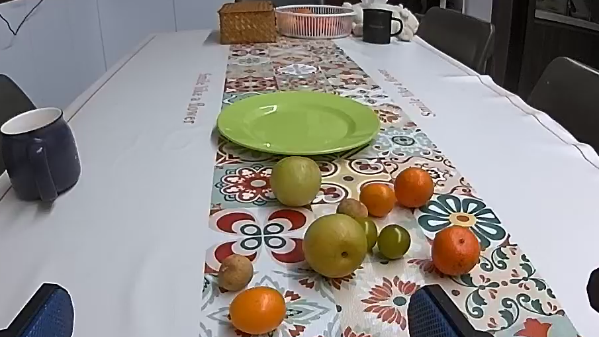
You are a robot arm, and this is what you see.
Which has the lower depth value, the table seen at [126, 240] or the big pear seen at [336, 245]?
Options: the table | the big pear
the big pear

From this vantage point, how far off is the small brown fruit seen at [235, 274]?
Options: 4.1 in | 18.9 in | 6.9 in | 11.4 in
11.4 in

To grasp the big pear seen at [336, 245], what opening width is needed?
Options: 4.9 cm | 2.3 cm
4.9 cm

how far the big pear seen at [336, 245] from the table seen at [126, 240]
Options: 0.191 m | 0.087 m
0.191 m

